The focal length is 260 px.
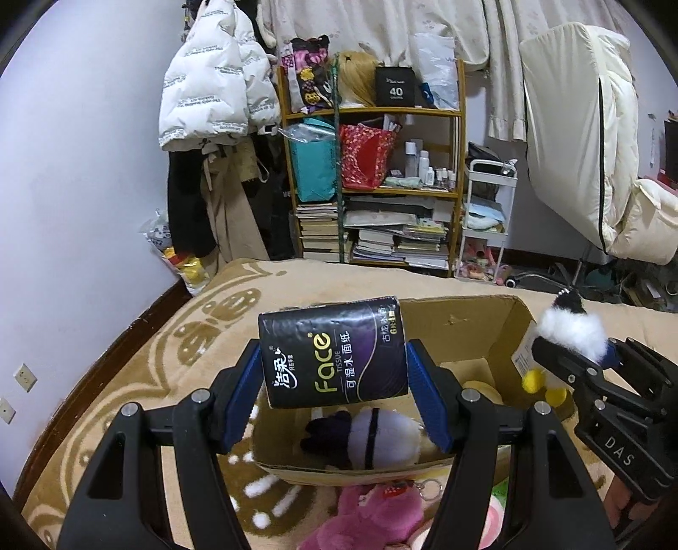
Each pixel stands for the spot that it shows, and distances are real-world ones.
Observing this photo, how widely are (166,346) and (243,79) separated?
2.635 feet

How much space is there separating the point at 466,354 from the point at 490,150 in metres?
1.03

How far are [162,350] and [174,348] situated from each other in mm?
27

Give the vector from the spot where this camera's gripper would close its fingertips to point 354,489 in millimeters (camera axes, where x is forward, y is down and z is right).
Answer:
(42, 153, 17)

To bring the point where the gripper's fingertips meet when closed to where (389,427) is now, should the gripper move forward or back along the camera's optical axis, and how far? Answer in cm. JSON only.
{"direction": "forward", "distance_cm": 6.1}

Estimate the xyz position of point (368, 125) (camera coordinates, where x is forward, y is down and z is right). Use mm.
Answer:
(857, -564, 122)

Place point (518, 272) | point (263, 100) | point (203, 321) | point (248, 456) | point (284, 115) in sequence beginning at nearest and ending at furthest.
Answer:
1. point (248, 456)
2. point (203, 321)
3. point (263, 100)
4. point (284, 115)
5. point (518, 272)

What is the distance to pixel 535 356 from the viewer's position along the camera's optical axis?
122 mm

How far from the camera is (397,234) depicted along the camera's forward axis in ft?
3.46

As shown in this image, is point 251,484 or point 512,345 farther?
point 512,345

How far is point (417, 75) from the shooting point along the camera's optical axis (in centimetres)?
73.9

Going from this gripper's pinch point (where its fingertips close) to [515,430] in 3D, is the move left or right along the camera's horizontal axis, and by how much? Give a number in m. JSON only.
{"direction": "right", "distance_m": 0.055}

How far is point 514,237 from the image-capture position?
45.18 inches

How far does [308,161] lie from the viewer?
0.90 meters

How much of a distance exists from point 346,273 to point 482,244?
94.5cm

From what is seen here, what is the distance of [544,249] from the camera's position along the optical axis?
1110 millimetres

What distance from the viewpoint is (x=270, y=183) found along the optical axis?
3.584 ft

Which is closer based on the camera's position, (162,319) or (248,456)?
(248,456)

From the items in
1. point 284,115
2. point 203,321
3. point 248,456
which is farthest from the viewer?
point 284,115

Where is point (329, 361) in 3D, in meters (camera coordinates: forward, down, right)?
(0.105, 0.036, -0.003)

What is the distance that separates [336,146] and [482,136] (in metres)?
0.70

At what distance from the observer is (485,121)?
2.925 ft

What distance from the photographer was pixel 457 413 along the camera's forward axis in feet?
0.21

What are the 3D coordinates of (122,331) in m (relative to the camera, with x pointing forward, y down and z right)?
(0.849, 0.242, -0.937)

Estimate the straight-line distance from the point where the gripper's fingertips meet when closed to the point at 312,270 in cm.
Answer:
38.6

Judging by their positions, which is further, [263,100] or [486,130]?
[486,130]

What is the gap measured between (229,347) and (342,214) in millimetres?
707
